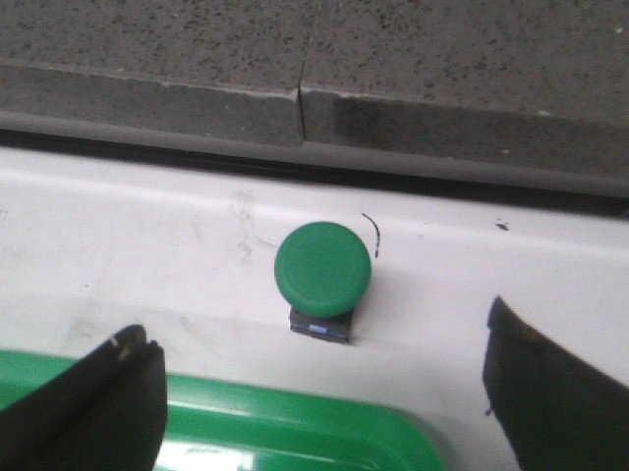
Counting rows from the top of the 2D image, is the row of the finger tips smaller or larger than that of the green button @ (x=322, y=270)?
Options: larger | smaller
larger
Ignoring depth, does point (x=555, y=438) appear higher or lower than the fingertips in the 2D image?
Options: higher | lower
lower
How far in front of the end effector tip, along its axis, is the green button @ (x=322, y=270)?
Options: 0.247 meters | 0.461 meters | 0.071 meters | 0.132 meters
0.071 meters
